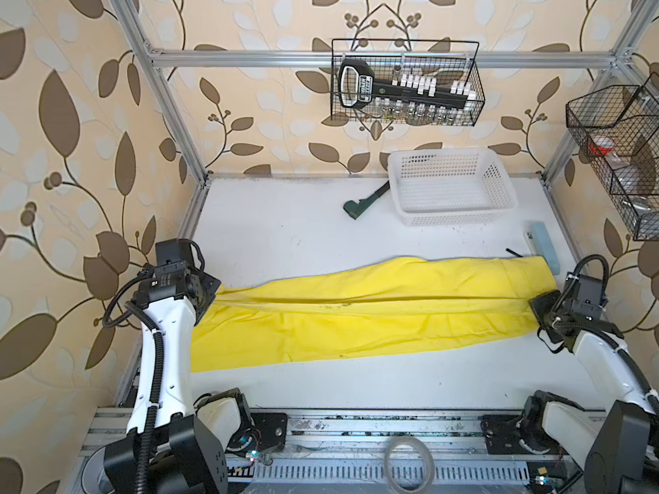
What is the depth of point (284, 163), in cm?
123.1
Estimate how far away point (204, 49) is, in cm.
93.5
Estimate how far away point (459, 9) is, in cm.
85.2
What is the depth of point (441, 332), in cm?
88.4
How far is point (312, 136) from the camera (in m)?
1.15
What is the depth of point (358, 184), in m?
1.23
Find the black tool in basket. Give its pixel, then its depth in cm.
(359, 86), 86.6 cm
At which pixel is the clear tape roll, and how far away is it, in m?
(429, 464), 0.686 m
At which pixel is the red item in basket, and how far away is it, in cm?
(592, 147), 83.6 cm
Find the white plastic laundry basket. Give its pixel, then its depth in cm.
(449, 186), 120.7 cm
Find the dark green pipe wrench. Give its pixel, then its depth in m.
(354, 208), 1.131 m
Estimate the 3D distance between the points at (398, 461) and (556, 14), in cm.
105.2
